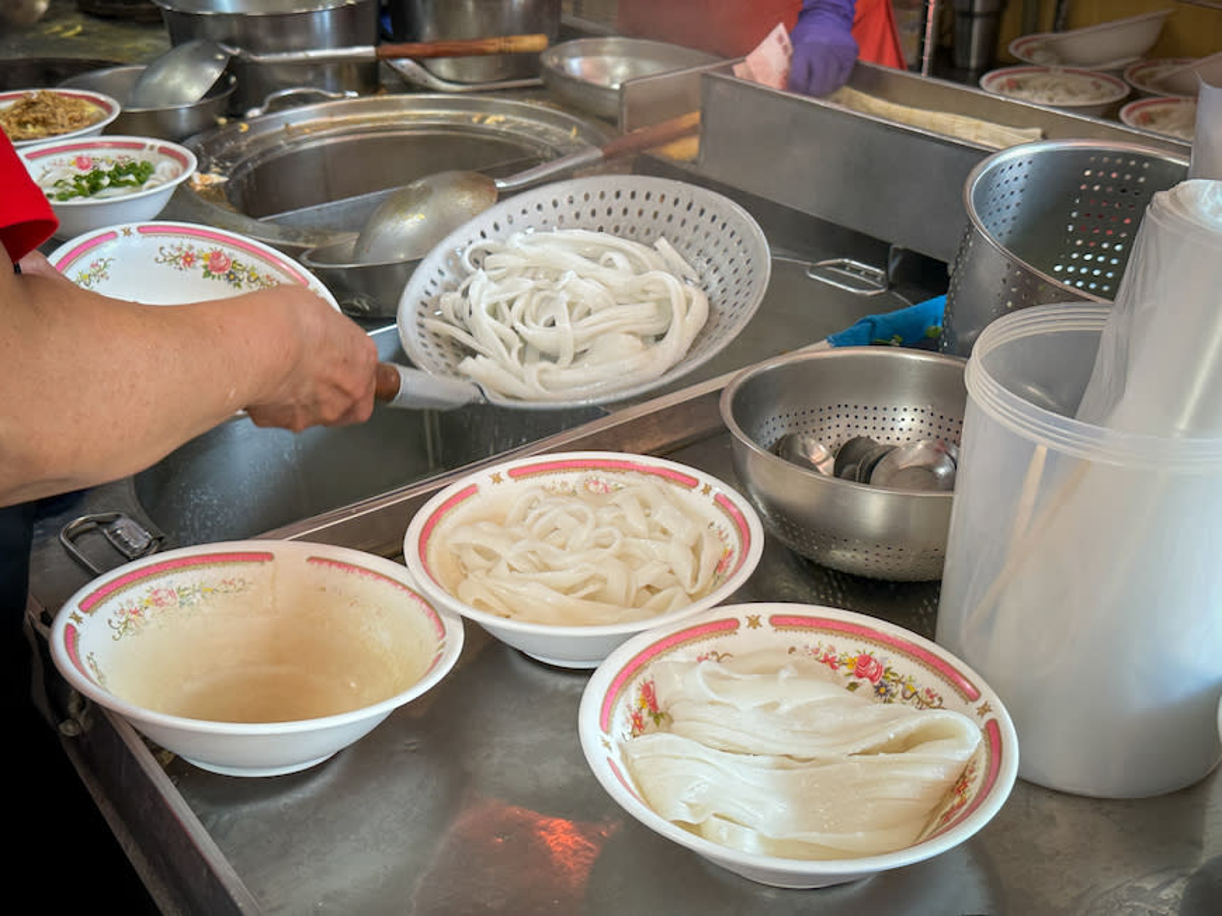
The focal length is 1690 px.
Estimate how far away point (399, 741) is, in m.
0.82
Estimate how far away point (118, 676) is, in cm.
80.1
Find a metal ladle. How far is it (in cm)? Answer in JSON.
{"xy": [479, 191], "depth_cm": 123.1}
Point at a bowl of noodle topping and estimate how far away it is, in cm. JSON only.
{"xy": [797, 742], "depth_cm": 76.6}
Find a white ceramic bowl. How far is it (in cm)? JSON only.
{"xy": [843, 662], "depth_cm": 79.9}
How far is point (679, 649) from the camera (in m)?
0.80
